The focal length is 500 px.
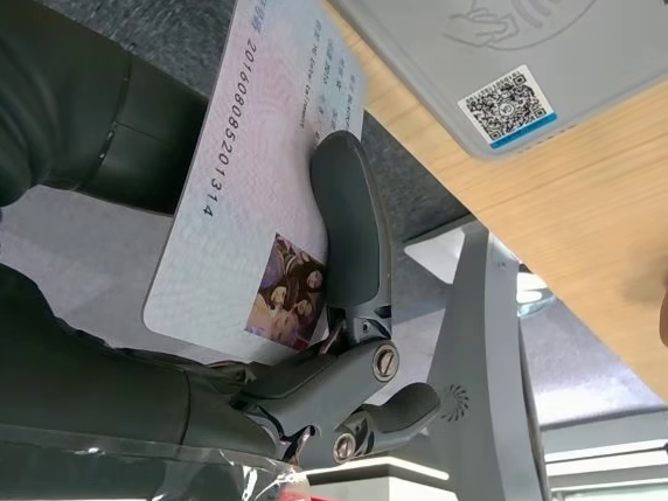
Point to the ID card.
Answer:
[257, 174]

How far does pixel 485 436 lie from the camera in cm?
113.6

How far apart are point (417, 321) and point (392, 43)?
1880 millimetres

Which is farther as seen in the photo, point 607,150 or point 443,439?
point 443,439

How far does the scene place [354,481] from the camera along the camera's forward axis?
120.74 inches

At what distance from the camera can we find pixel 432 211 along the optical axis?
57.19 inches

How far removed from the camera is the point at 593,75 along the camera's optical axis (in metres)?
0.149

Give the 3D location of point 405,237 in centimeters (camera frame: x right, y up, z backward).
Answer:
(22.3, 3.9, -154.7)

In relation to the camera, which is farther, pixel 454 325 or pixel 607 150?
pixel 454 325

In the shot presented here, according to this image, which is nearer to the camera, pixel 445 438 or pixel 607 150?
pixel 607 150

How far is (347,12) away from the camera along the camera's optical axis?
5.54 inches

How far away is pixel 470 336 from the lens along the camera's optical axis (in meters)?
1.300

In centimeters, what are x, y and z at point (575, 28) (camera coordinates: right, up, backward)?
(6.6, 6.1, -13.7)

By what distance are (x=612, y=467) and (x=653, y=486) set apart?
0.245 m

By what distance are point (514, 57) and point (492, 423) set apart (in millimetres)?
1142

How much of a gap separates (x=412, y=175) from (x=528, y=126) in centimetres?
119.1

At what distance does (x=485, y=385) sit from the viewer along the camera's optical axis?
1199mm

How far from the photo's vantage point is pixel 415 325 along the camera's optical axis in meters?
1.993
